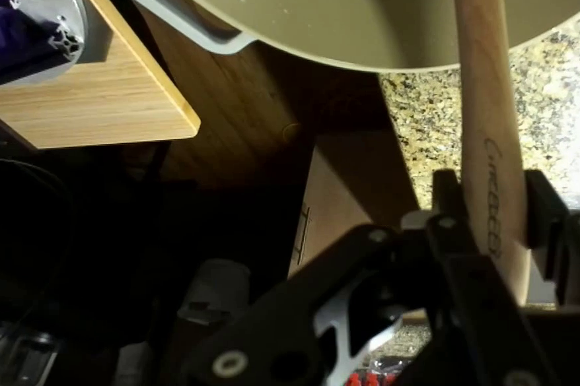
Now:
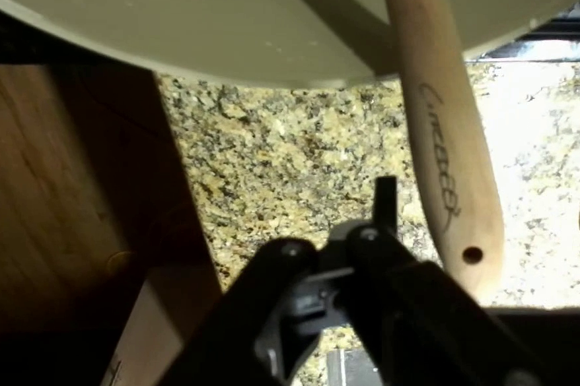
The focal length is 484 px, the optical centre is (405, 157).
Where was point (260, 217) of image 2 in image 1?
[431, 101]
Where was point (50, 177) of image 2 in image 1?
[231, 66]
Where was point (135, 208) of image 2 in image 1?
[298, 87]
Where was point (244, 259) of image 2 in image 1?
[419, 132]
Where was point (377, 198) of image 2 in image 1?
moved
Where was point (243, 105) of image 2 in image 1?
hidden
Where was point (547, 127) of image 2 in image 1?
out of view
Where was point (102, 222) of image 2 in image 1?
[274, 101]
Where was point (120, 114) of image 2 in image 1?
hidden
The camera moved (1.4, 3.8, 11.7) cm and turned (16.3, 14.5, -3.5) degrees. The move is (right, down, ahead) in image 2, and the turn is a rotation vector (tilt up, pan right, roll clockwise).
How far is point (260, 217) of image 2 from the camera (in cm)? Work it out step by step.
In image 1: (431, 101)
Lens distortion: small
With the camera's turn undone = (431, 101) rotated by (-16.3, -14.5, 3.5) degrees = (305, 239)
Parallax in x = 305 - 260 = 45 px
Pixels from centre = 305 - 405 = -100 px
Depth = (focal length * move right - pixels from centre * move ahead) / parallax = (484 * 1.4 - (-100) * 11.7) / 45 = (677.6 - (-1170)) / 45 = 1847.6 / 45 = 41.1 cm
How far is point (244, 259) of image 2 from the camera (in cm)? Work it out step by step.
In image 1: (419, 132)
Lens distortion: small
With the camera's turn undone = (419, 132) rotated by (-16.3, -14.5, 3.5) degrees = (290, 271)
Parallax in x = 290 - 244 = 46 px
Pixels from centre = 290 - 405 = -115 px
Depth = (focal length * move right - pixels from centre * move ahead) / parallax = (484 * 1.4 - (-115) * 11.7) / 46 = (677.6 - (-1345.5)) / 46 = 2023.1 / 46 = 44.0 cm
